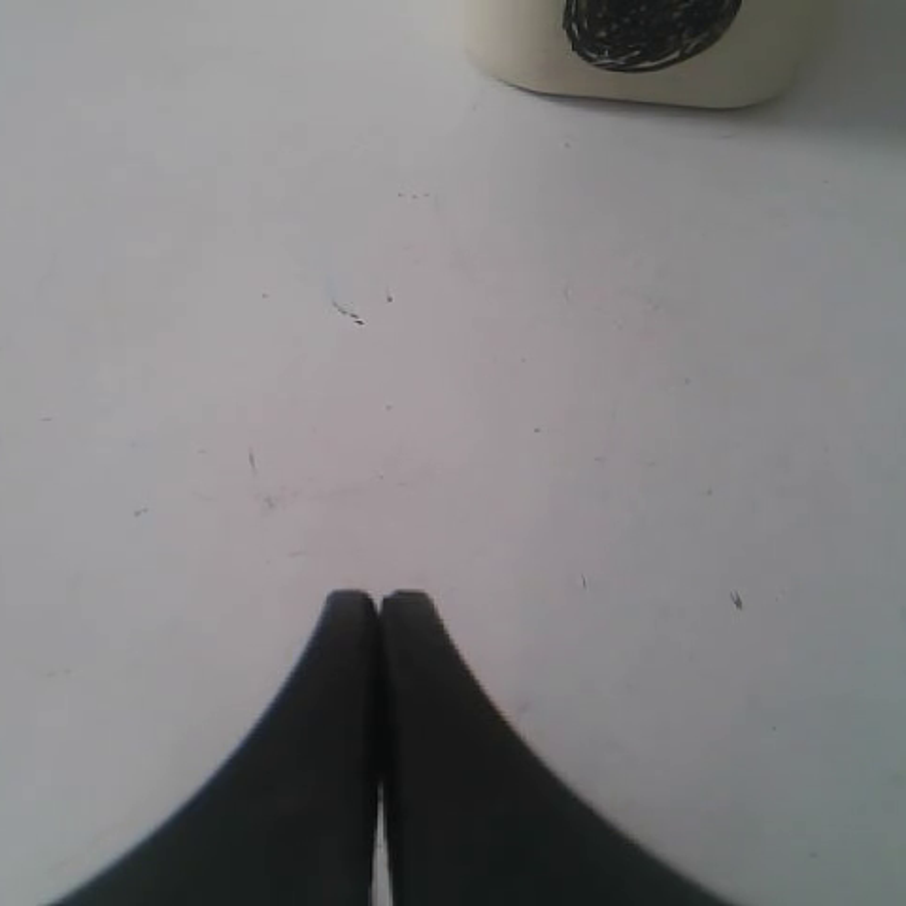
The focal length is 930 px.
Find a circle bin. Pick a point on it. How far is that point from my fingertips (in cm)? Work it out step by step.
Where the fingertips would meet: at (377, 658), depth ≈ 12.0 cm
Circle bin: at (659, 51), depth ≈ 37.9 cm
Forward = object depth − fingertip depth = 37.9 − 12.0 = 25.9 cm
Right of the fingertips ≈ 11.7 cm
Down from the fingertips ≈ -17.7 cm
Distance = √(forward² + right² + down²) = √(25.9² + 11.7² + (-17.7)²) = 33.5 cm
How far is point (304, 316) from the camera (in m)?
0.310
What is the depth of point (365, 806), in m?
0.074
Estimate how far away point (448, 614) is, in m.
0.240
